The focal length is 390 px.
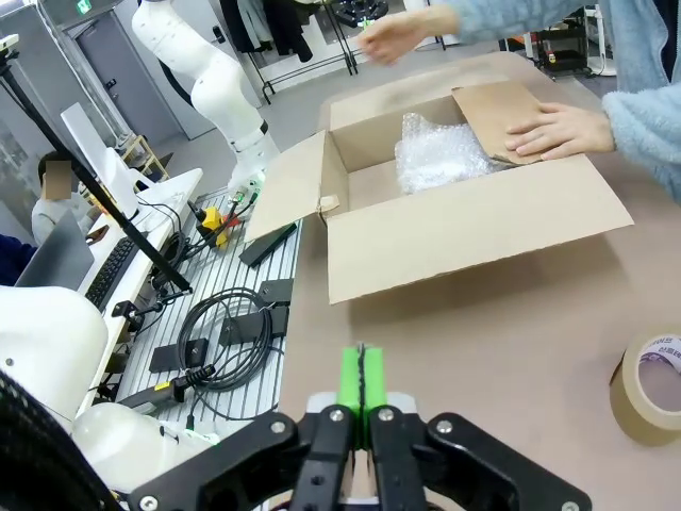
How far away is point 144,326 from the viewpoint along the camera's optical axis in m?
0.877

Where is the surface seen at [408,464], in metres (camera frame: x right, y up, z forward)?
(0.016, -0.048, 0.082)

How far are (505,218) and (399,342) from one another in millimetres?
185

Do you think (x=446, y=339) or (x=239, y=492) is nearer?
(x=239, y=492)

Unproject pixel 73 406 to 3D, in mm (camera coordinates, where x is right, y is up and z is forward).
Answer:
(-277, -146, 304)

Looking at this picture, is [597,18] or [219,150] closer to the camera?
[597,18]

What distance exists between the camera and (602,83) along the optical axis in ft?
7.137

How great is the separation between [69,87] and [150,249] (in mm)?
3208

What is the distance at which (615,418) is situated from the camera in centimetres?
27.7

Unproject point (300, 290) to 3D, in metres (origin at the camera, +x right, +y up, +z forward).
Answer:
(-0.060, -0.037, 0.551)

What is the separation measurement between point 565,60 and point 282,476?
10.814 feet

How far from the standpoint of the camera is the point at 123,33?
10.482 ft

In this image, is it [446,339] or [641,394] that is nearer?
[641,394]

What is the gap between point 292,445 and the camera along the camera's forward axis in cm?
9.7

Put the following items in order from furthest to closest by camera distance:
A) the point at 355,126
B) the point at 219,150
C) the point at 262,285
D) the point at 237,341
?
1. the point at 219,150
2. the point at 262,285
3. the point at 237,341
4. the point at 355,126

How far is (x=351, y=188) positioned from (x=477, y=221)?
0.332m

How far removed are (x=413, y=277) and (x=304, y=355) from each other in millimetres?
184

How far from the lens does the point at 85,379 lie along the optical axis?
0.328 m

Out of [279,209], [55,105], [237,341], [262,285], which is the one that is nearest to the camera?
[279,209]

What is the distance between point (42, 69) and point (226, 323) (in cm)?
325.9

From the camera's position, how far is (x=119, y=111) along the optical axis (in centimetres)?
383.7

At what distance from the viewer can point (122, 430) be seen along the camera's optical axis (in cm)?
35.6

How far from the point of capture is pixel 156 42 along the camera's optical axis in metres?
0.700
